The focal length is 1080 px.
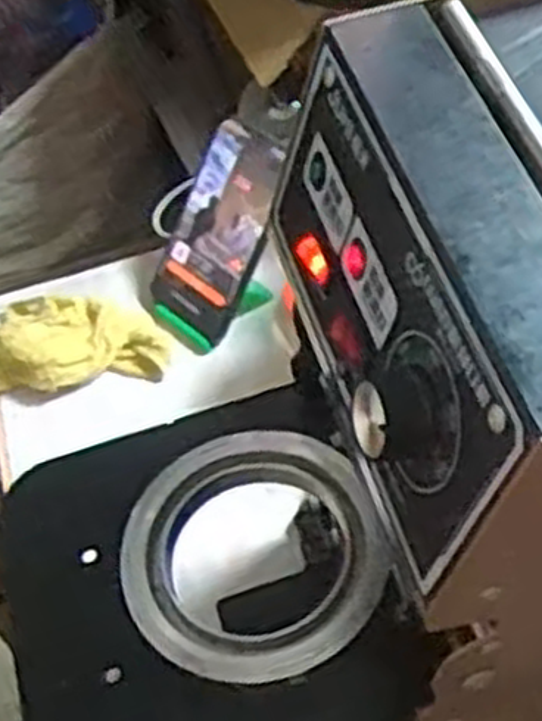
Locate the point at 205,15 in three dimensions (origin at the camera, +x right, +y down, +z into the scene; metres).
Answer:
(-0.067, -0.357, 1.109)

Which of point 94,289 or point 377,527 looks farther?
point 94,289

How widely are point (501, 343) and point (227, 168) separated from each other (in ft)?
1.65

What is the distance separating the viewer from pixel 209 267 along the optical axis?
0.83m

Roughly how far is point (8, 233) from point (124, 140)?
163mm

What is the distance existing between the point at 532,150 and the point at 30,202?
0.86 m

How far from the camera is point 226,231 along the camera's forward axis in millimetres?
809

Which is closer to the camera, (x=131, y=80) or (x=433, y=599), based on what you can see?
(x=433, y=599)

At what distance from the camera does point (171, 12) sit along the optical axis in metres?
1.12

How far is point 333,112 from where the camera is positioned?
0.43 m

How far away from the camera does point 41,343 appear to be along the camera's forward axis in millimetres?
808

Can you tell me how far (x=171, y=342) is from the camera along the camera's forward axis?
82.7cm

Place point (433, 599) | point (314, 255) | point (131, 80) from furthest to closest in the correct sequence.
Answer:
point (131, 80), point (314, 255), point (433, 599)

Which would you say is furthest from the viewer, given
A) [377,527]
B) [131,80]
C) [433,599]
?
[131,80]

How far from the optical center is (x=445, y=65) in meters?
0.41

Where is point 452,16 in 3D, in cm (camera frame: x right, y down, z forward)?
(7.2, -13.6, 42.1)

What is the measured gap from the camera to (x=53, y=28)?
43.12 inches

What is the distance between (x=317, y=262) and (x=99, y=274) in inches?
17.99

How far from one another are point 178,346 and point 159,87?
0.45 metres

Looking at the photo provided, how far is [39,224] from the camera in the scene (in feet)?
3.94

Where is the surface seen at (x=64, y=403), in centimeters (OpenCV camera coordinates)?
(-15.5, 3.2, 82.4)

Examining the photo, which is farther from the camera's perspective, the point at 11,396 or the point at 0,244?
the point at 0,244

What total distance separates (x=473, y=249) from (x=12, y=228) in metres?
0.92
